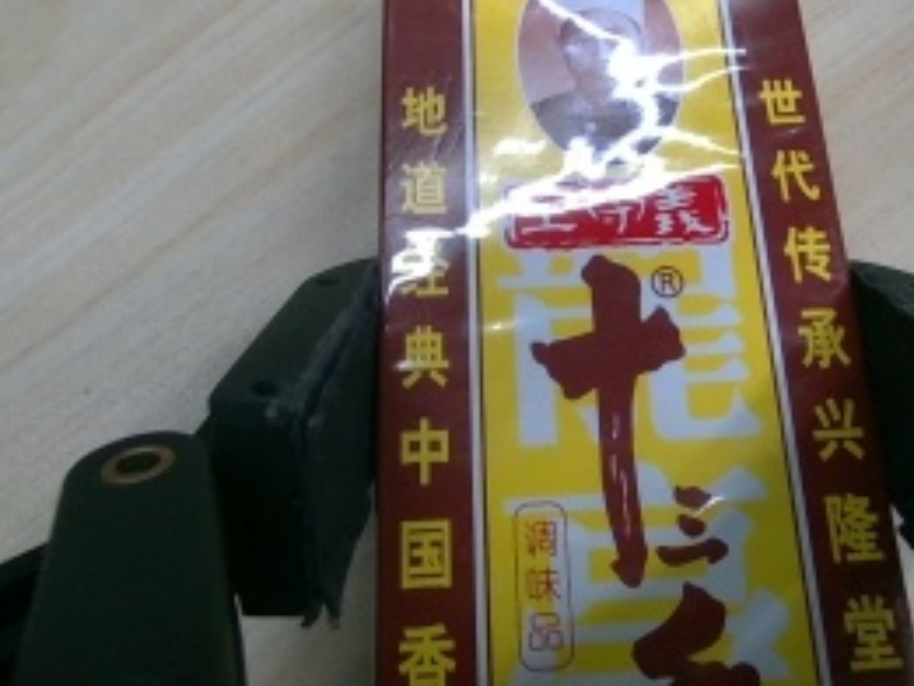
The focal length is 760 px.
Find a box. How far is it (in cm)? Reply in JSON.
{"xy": [639, 537], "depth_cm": 7.6}
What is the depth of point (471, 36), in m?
0.091
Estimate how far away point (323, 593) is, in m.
0.068
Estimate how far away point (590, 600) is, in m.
0.074
